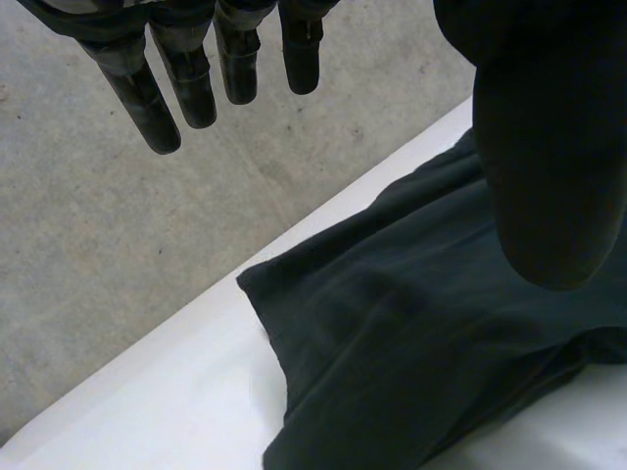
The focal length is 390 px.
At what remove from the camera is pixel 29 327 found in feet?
1.912

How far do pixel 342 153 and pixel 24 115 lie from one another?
0.511 metres

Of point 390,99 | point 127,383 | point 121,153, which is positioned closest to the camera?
point 127,383

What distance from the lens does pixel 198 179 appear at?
0.650m

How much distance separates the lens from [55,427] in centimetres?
49.5

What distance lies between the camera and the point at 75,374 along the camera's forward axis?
0.610 metres

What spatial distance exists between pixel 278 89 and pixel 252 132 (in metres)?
0.092

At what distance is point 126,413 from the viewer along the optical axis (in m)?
0.402

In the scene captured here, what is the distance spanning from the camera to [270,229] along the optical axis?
27.66 inches

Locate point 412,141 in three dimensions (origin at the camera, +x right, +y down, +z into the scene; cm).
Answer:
(19.6, -19.3, 76.6)

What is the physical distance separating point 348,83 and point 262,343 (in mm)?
546

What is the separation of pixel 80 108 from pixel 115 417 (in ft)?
1.472

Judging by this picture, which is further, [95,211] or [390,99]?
[390,99]

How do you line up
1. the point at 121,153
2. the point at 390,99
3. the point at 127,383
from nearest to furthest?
the point at 127,383
the point at 121,153
the point at 390,99

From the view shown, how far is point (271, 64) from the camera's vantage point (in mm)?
675

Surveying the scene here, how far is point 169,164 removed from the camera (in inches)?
24.88

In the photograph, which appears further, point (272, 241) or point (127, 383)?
point (272, 241)

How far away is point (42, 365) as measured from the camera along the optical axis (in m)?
0.593

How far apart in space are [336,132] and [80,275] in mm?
502

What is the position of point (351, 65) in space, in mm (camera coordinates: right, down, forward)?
(70, -329, 728)

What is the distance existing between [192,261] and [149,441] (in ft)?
1.199

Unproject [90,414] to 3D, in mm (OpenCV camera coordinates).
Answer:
(-271, 214, 462)
